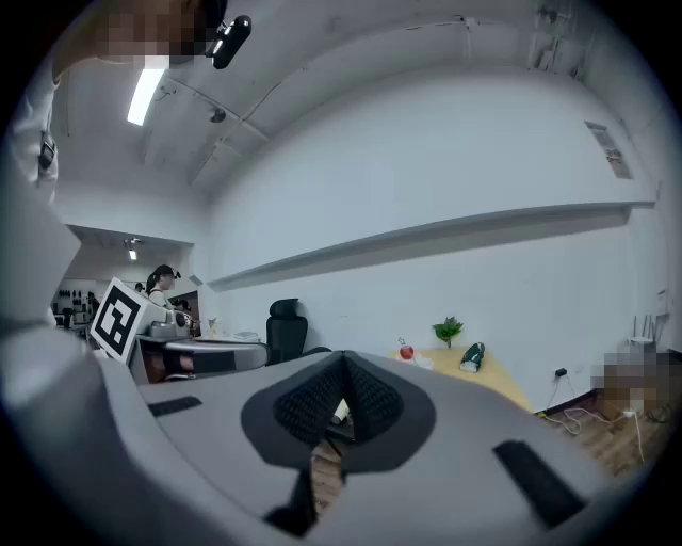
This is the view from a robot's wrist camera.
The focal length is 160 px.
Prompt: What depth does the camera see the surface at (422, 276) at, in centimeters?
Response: 98.8

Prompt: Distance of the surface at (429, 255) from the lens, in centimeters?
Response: 97.6

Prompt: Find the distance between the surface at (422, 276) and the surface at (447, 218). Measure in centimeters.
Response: 39.5

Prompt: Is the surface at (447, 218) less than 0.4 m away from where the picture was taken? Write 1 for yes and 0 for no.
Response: 0

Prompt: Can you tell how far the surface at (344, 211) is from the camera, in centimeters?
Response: 109.0

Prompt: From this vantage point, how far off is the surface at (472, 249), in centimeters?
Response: 85.5

